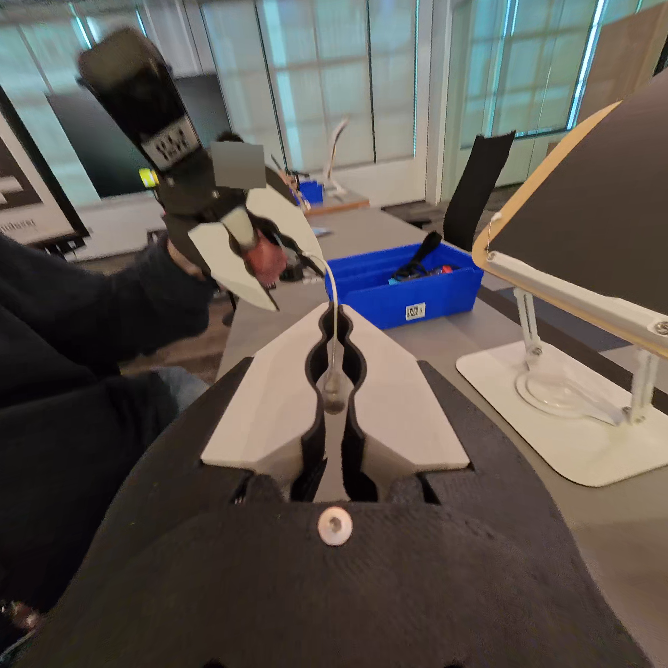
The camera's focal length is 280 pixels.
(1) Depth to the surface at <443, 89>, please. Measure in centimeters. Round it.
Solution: 410
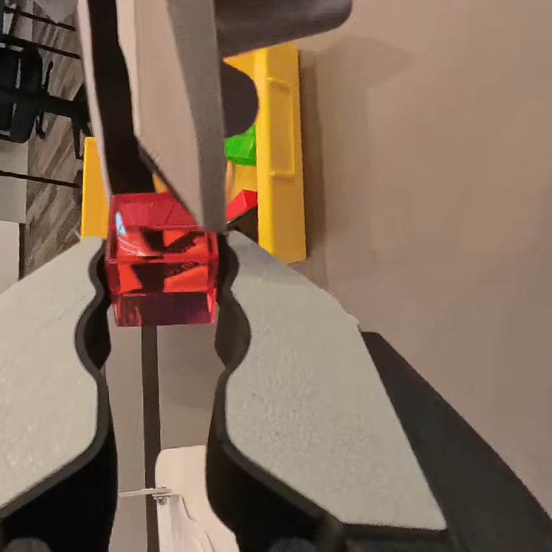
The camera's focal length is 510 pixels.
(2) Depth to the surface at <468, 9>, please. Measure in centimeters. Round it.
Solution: 33
